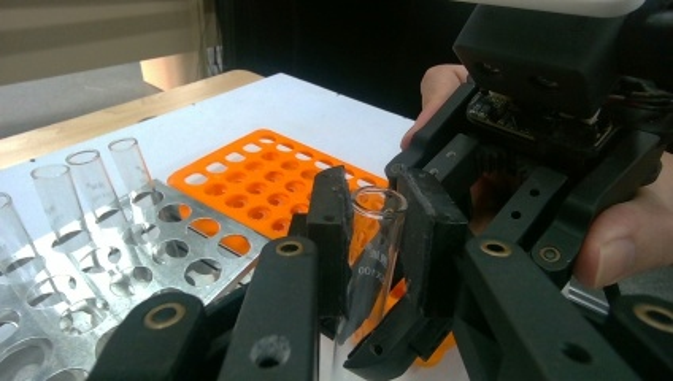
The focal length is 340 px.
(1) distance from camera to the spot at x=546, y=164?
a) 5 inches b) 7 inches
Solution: a
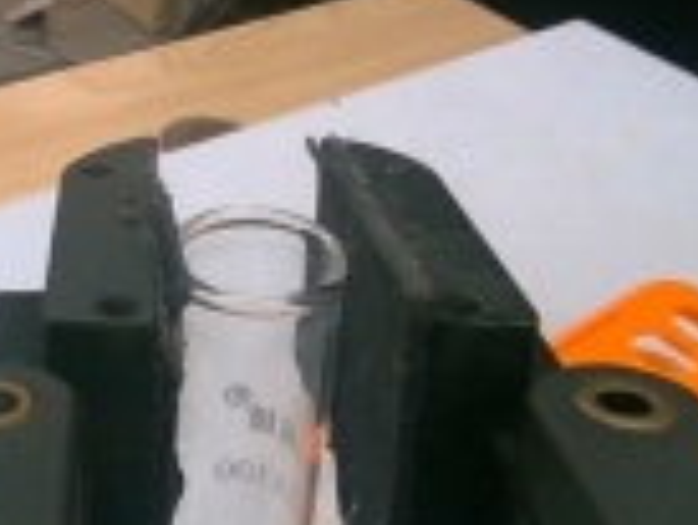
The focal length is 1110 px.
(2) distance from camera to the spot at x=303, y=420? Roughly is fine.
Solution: 4 inches.
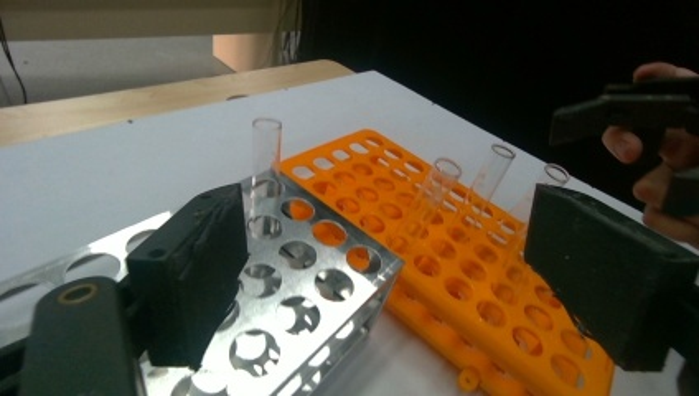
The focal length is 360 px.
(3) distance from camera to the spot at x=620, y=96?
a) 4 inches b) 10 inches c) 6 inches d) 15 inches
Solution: b
